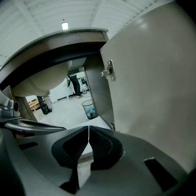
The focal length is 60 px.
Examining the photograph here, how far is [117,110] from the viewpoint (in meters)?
0.244

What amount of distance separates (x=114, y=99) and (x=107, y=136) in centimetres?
17.6

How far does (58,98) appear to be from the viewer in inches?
114.68

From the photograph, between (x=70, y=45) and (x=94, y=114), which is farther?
(x=94, y=114)

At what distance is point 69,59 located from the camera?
13.0 centimetres

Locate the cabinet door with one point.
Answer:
[157,88]

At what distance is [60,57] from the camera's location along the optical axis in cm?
11.6

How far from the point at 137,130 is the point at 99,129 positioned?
15.4 cm

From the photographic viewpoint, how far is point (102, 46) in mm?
153

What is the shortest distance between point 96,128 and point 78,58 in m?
0.181

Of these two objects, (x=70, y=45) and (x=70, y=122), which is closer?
(x=70, y=45)

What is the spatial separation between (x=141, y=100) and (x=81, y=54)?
0.199 m

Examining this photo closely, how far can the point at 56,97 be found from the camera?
9.388ft

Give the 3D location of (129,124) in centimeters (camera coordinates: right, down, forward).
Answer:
(11.5, 9.3, 19.2)

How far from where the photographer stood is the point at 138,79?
121mm

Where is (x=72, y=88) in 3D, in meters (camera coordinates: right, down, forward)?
(-1.457, -0.571, 3.123)

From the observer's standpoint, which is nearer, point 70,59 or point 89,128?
point 89,128

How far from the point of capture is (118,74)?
16.8cm
